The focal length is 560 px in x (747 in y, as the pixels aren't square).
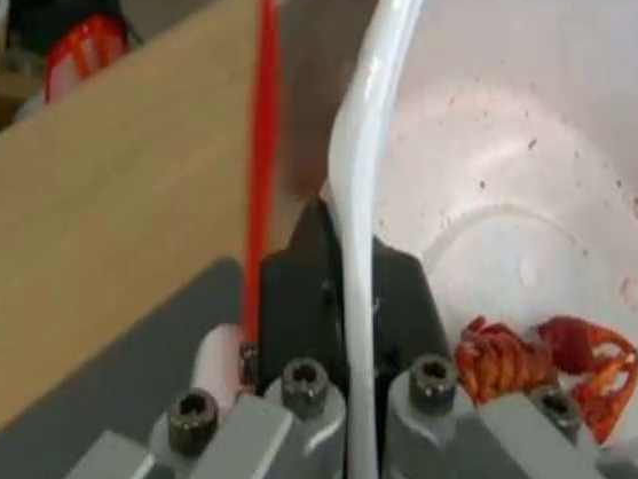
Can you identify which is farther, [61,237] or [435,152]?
[61,237]

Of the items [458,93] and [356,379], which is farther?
[458,93]

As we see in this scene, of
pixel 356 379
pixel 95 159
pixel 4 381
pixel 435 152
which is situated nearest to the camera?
pixel 356 379

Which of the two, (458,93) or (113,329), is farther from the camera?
(113,329)

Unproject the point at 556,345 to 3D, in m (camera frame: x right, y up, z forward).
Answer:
(0.091, -0.031, 0.221)

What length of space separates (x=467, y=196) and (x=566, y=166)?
47 millimetres

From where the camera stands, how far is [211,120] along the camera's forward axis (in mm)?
563

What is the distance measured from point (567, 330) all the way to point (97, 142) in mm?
473

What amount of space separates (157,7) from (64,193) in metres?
1.761

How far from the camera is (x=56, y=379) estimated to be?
1.389 ft

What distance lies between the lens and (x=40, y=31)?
5.968 feet

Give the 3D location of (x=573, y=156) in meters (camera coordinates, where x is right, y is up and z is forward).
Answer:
(0.106, 0.026, 0.240)

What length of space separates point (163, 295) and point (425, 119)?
0.997 ft

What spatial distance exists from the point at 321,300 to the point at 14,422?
0.377 metres

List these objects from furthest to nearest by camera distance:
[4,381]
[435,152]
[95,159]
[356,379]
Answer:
1. [95,159]
2. [4,381]
3. [435,152]
4. [356,379]

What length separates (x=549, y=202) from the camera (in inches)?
9.33

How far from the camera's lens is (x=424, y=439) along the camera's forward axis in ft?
0.324

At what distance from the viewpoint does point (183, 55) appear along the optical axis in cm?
62.1

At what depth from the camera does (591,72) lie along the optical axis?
0.762ft

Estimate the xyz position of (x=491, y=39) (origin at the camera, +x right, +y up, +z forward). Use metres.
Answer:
(0.065, 0.057, 0.217)

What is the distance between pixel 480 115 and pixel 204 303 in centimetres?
28.6

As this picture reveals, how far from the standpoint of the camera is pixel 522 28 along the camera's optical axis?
218mm

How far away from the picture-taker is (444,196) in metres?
0.223
